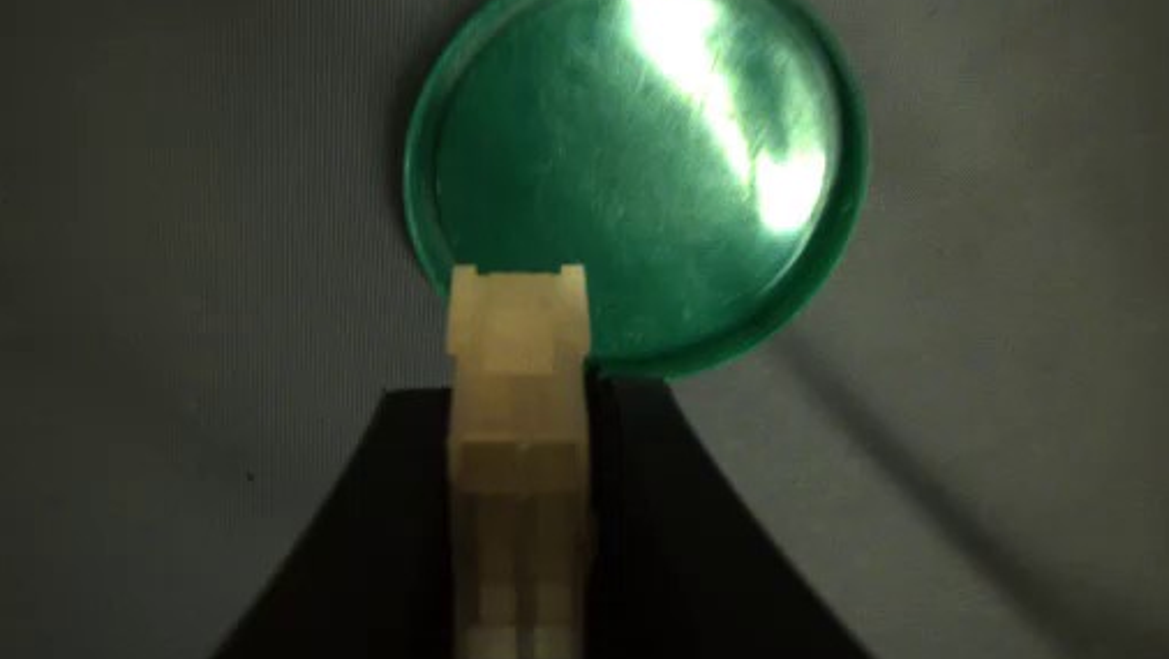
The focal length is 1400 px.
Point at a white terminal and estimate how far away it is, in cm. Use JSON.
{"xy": [516, 468], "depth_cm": 10.0}
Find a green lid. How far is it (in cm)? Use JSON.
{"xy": [636, 151], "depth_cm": 30.0}
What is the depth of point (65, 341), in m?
0.30
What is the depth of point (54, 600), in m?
0.32
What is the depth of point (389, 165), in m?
0.29
